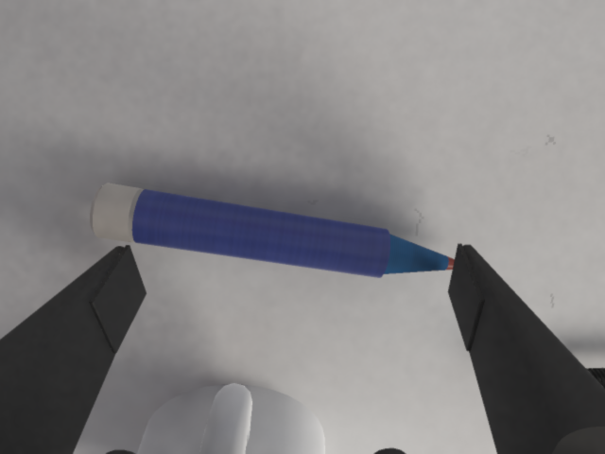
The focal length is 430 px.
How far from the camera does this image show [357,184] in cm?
11.1

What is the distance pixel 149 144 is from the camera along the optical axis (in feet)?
0.349

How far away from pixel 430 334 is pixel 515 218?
0.156 feet

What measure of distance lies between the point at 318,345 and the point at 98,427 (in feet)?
0.290

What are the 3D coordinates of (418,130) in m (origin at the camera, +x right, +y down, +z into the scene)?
(0.029, -0.024, 0.104)

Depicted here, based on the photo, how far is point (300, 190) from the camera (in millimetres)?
112

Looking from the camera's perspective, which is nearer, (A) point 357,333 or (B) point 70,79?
(B) point 70,79

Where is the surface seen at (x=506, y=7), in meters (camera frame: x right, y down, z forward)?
(0.044, -0.048, 0.090)

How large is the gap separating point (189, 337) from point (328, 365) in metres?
0.047

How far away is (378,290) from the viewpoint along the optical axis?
5.09 inches

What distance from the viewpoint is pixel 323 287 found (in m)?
0.129

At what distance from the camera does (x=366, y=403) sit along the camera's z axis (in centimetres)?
15.6

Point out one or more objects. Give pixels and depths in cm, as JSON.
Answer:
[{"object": "marker", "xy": [255, 234], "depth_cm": 10.4}]

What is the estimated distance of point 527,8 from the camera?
9.0 centimetres

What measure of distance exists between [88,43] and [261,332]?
0.091 meters

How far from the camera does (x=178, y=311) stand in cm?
13.3
